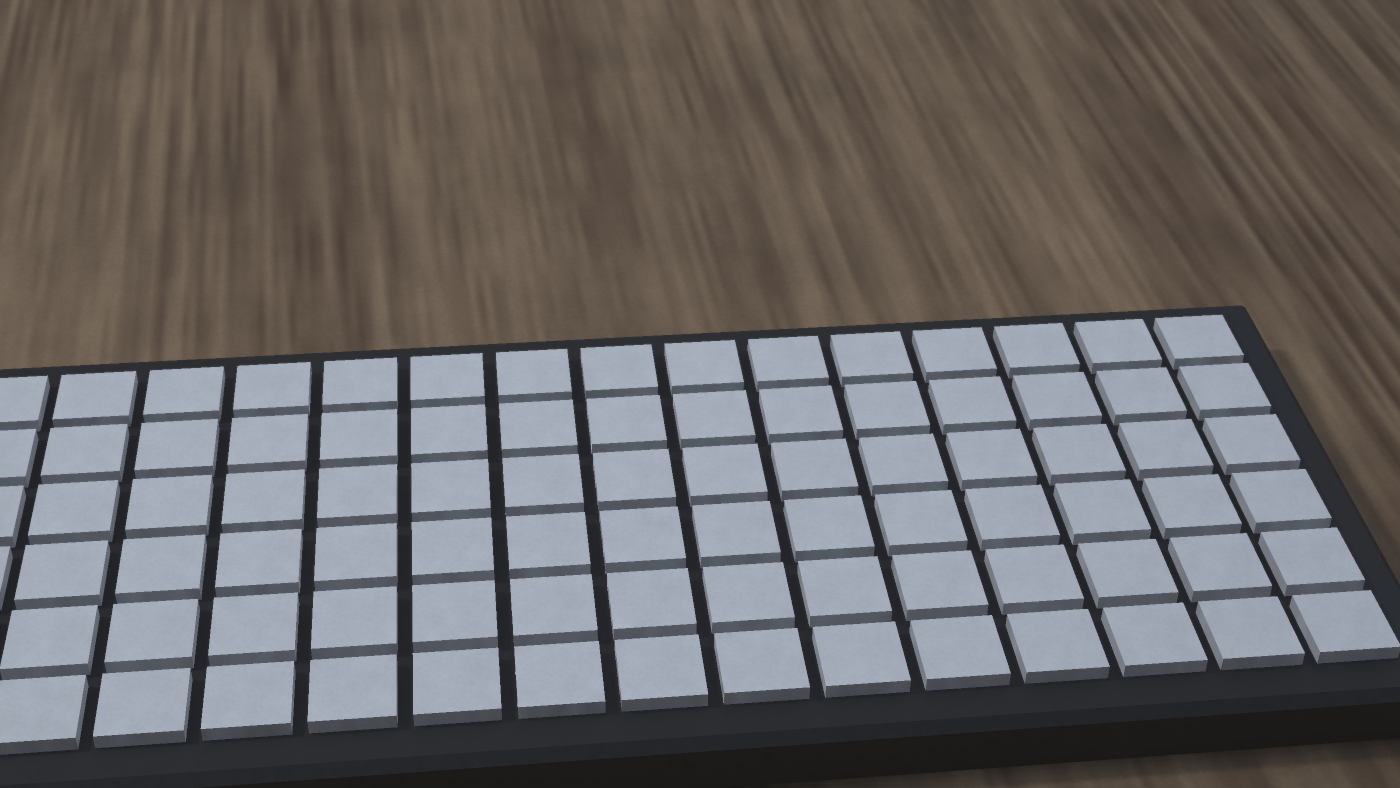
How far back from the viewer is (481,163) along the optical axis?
574 mm

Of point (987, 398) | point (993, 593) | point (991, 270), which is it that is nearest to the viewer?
point (993, 593)

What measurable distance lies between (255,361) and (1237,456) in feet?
0.710

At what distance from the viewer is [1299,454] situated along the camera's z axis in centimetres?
45.7

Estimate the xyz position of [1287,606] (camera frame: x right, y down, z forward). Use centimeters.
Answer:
(11.6, 4.2, 41.8)

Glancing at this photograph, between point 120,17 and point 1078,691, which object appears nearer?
point 1078,691

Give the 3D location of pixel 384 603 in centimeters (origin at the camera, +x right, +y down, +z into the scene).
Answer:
(-6.1, 4.0, 41.0)

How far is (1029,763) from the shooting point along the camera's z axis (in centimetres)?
39.9

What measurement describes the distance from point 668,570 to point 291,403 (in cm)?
9.8

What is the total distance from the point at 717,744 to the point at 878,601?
4.7 cm

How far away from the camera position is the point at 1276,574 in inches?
16.69

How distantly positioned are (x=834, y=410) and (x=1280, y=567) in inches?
3.91

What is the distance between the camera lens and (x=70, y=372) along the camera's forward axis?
1.550 feet

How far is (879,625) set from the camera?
0.407 metres

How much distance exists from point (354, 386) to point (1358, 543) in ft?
0.704

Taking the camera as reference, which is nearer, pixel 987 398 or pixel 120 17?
pixel 987 398

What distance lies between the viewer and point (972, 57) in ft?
2.059

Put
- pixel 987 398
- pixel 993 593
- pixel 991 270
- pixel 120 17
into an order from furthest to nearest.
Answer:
1. pixel 120 17
2. pixel 991 270
3. pixel 987 398
4. pixel 993 593

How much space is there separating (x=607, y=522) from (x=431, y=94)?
214 millimetres

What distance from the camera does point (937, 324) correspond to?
493 mm

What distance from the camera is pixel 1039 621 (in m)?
0.409

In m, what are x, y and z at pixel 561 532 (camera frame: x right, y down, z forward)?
(-0.028, 0.028, 0.427)
